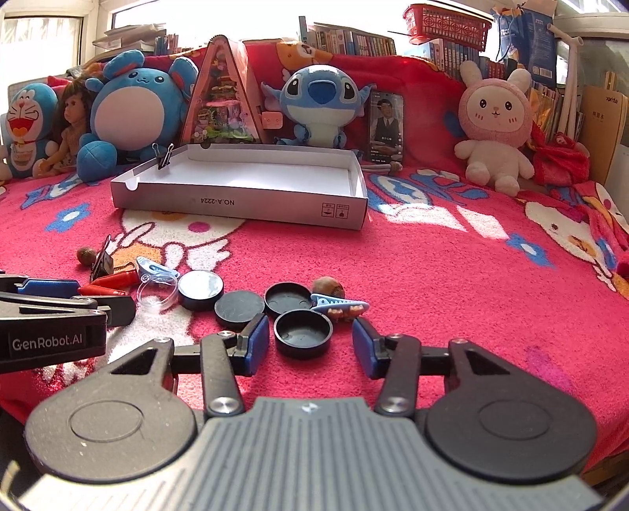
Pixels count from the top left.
- Let me know the depth of the surface at x=508, y=214.
- 375 millimetres.
- Which is at a greater distance from the camera, the surface at x=504, y=252 or the surface at x=487, y=221?
- The surface at x=487, y=221.
- Guess how far the surface at x=429, y=239 is from the lens.
- 285 millimetres.
- Do you think the surface at x=425, y=243 or the surface at x=161, y=151 is closer to the camera?
- The surface at x=425, y=243.
